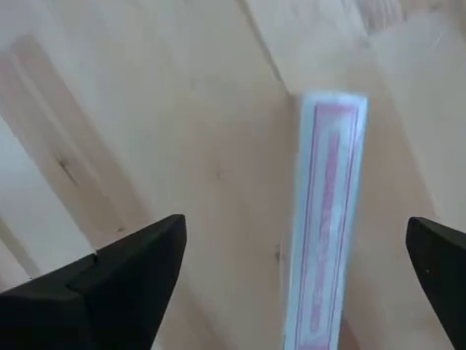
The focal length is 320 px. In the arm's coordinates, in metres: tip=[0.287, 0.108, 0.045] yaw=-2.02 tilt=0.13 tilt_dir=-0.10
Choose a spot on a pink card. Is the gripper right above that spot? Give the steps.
Pink card: pixel (325, 212)
Where the gripper would land: (294, 184)
Offset right in the image ~ 0.007 m
Offset up in the image ~ 0.009 m (as if seen from straight overhead; perspective puts the point's pixel below the landing spot)
Image right, in the arm's axes = (cos(yaw), sin(yaw)) = (cos(-2.02), sin(-2.02)) = (-0.434, -0.901)
Image up, in the arm's axes = (-sin(yaw), cos(yaw)) = (0.901, -0.434)
Move = offset right * image right + offset up * image up = 0.007 * (-0.434, -0.901) + 0.009 * (0.901, -0.434) = (0.005, -0.010) m
New position = tip + move = (0.287, 0.108) + (0.005, -0.010) = (0.292, 0.098) m
Length of the move = sqrt(0.005**2 + (-0.010)**2) = 0.011 m
Lined up (within 0.02 m)? 0.011 < 0.02, so yes
